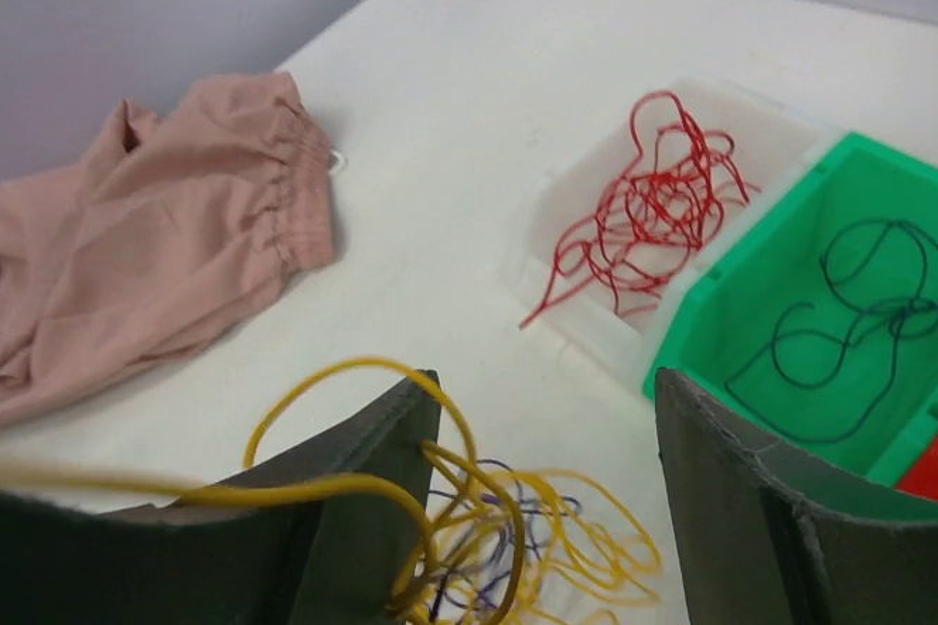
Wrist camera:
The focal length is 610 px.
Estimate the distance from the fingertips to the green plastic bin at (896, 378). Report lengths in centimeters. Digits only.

26.1

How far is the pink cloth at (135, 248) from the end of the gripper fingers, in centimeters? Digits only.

43.4

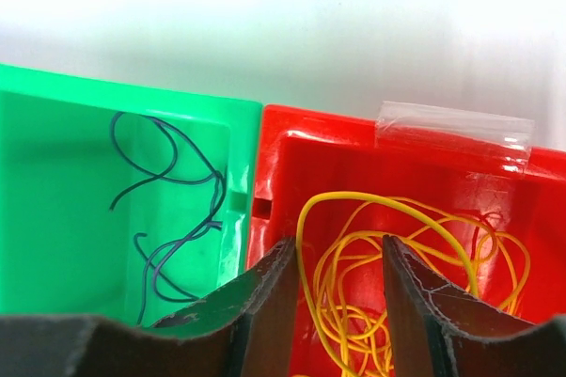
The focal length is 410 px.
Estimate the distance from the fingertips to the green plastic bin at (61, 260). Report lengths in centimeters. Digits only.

14.6

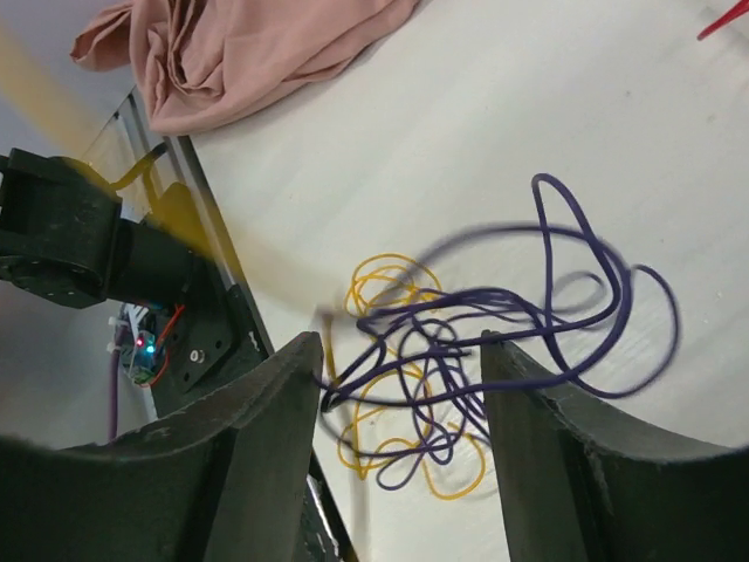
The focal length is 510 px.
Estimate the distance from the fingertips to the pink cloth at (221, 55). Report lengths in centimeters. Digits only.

39.7

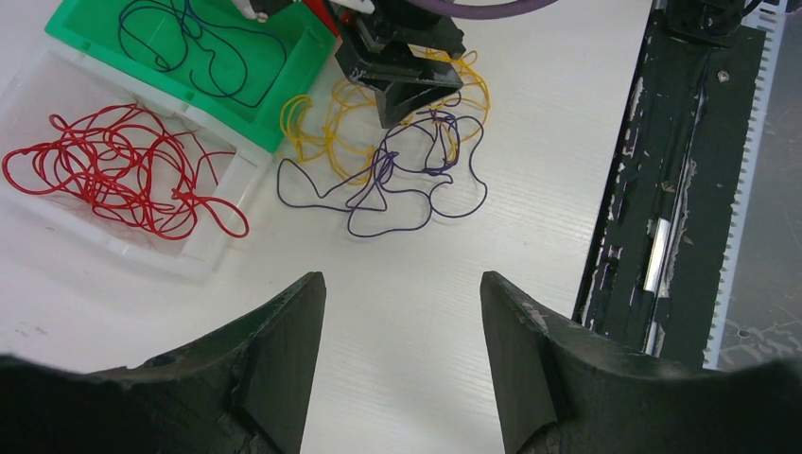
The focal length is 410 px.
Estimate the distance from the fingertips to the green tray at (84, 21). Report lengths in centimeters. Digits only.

35.7

